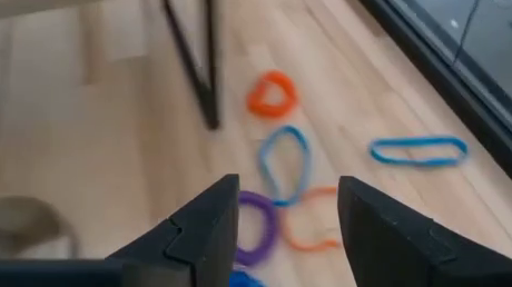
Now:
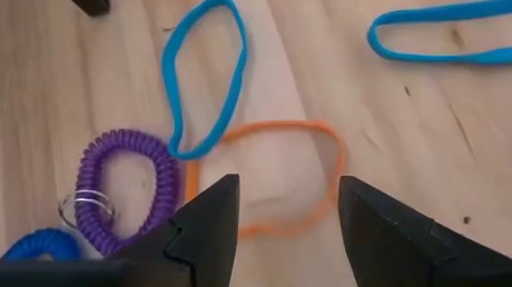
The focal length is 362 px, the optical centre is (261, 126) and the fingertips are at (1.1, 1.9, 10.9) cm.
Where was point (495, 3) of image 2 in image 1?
[422, 139]
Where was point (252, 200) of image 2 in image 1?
[319, 230]
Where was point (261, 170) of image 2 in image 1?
[322, 214]
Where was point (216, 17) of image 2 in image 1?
[287, 136]
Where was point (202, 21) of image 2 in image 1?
[279, 138]
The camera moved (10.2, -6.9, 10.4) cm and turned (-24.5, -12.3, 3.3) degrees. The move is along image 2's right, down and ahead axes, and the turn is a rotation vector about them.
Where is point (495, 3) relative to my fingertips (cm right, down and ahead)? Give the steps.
Match in image 1: (422, 139)
Lens distortion: small
Without the rotation = (422, 139) rotated by (24.5, 12.3, -3.3) degrees = (545, -49)
Shift in y = -49 - 3 = -52 px
Pixels from centre = -49 - 126 = -175 px
Depth = (focal length · move down - pixels from centre · move ahead) / shift = (362 · (-6.9) - (-175) · 10.4) / (-52) = (-2497.8 - (-1820)) / (-52) = -677.8 / (-52) = 13.0 cm
Right of the camera = (x - centre x) · depth / focal length = (495 - 261) · 13.0 / 362 = 8.4 cm
Down from the camera = (y - centre y) · depth / focal length = (3 - 126) · 13.0 / 362 = -4.4 cm
From the fingertips = (right, down, depth) - fingertips = (8.4, -4.4, 13.0) - (1.1, 1.9, 10.9) = (7.3, -6.3, 2.1) cm
Between the fingers? no
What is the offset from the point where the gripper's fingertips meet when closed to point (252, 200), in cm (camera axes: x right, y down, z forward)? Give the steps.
Match in image 1: (319, 230)
Lens distortion: small
Without the rotation = (319, 230) rotated by (24.5, 12.3, -3.3) degrees = (403, 67)
Shift in x = 403 - 252 = 151 px
Pixels from centre = 403 - 261 = 142 px
Depth = (focal length · move right - pixels from centre · move ahead) / shift = (362 · 10.2 - 142 · 10.4) / 151 = (3692.4 - 1476.8) / 151 = 2215.6 / 151 = 14.7 cm
Right of the camera = (x - centre x) · depth / focal length = (252 - 261) · 14.7 / 362 = -0.4 cm
Down from the camera = (y - centre y) · depth / focal length = (200 - 126) · 14.7 / 362 = 3.0 cm
From the fingertips = (right, down, depth) - fingertips = (-0.4, 3.0, 14.7) - (1.1, 1.9, 10.9) = (-1.5, 1.1, 3.8) cm
Between the fingers? no
